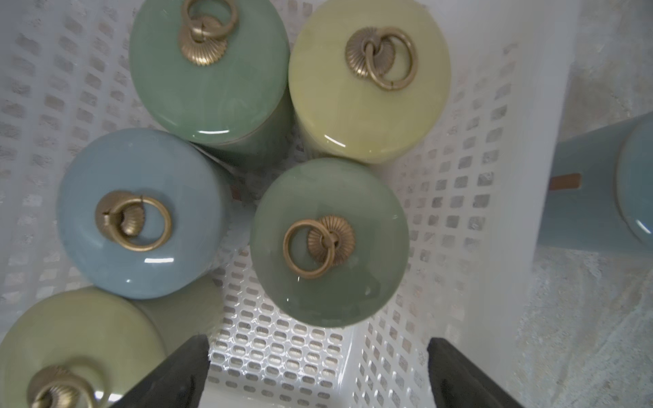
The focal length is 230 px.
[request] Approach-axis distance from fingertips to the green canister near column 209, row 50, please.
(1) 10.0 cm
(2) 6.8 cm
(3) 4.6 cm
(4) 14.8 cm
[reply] 2
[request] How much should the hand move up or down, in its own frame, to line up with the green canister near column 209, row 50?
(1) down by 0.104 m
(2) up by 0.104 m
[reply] 2
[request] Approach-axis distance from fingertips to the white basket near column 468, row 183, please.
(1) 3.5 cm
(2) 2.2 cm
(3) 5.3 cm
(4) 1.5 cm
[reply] 3
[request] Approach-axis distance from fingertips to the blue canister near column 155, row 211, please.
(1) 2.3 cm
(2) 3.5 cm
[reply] 2
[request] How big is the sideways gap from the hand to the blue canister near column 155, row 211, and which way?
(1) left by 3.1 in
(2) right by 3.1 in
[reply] 1
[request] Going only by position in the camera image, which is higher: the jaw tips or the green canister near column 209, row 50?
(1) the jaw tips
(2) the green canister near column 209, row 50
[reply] 2
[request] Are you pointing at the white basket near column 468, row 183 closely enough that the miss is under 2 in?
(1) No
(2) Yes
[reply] 1
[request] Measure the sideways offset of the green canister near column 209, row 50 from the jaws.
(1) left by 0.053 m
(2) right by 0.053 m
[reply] 1
